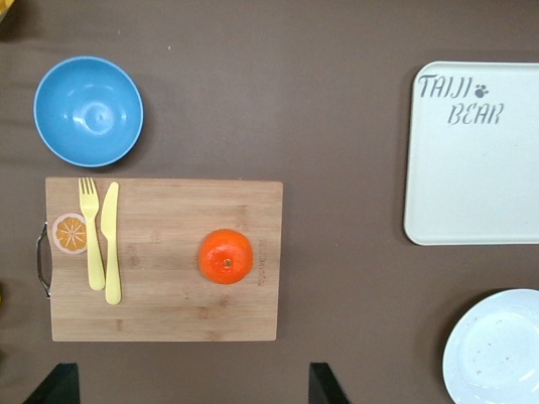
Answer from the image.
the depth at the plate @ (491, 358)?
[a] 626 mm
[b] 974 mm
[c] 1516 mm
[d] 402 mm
a
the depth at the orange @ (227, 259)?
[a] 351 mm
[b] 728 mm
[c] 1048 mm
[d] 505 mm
d
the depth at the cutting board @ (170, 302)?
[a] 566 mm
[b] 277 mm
a
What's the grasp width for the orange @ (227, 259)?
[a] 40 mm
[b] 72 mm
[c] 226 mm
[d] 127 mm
b
